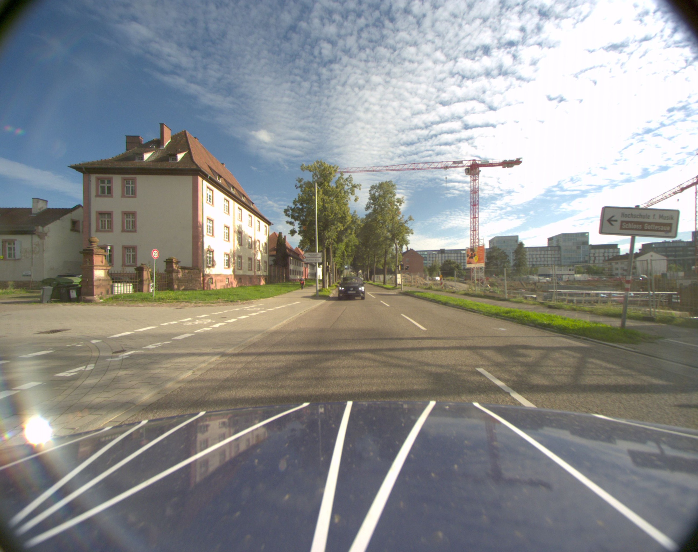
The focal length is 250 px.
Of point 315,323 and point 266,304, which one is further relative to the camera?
point 266,304

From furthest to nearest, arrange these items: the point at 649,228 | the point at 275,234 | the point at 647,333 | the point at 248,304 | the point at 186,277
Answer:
the point at 275,234
the point at 186,277
the point at 248,304
the point at 647,333
the point at 649,228

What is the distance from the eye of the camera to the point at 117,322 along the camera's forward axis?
8608 millimetres

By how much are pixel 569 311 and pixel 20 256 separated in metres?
42.9

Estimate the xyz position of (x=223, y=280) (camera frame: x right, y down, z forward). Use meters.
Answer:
(-14.72, 0.17, 28.46)

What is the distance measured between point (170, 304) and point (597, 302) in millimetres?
24935

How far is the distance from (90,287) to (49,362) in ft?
40.4

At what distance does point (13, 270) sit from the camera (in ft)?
76.5

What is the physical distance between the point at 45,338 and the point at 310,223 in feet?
60.5

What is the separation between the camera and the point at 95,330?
7.50 m

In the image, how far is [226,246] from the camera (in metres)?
29.3

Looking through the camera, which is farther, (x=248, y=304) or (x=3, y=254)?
(x=3, y=254)

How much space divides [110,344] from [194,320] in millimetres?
2853

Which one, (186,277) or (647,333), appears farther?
(186,277)

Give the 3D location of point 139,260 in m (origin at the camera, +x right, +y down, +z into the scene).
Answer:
(-20.22, -1.75, 23.54)

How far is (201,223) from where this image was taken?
80.5 ft

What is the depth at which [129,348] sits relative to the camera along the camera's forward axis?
5.71 meters

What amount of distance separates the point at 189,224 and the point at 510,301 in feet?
89.8

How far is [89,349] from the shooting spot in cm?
565

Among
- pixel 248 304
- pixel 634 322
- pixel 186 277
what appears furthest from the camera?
pixel 186 277

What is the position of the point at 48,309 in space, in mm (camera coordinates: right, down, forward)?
(-14870, 1480, 12058)

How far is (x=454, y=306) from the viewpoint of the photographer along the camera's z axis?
528 inches

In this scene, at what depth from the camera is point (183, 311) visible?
39.8 feet
